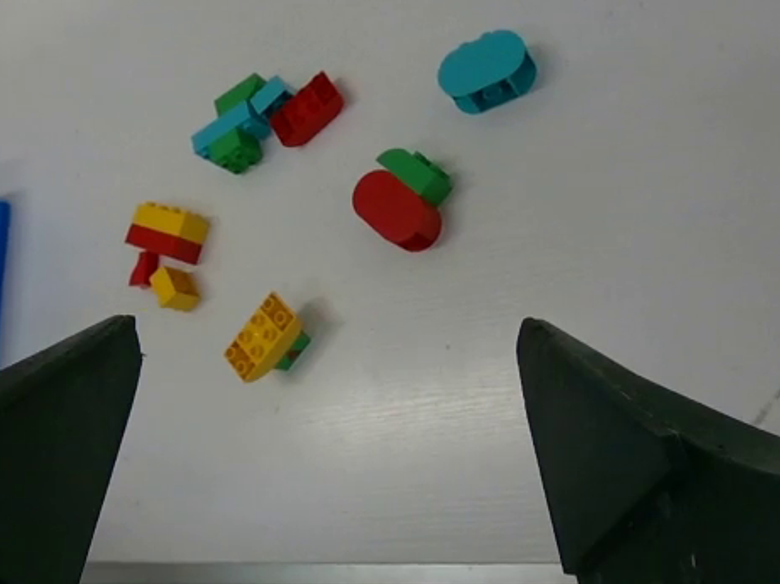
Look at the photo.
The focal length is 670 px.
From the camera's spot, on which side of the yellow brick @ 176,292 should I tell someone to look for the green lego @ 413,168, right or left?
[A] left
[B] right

[B] right

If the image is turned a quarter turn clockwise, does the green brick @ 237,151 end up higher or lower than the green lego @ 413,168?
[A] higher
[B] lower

[A] higher

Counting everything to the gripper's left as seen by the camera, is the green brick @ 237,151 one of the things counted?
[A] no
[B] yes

[B] yes

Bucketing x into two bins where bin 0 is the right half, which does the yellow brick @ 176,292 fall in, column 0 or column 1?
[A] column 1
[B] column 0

[A] column 1

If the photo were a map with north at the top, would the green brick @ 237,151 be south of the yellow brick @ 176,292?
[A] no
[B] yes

[A] no

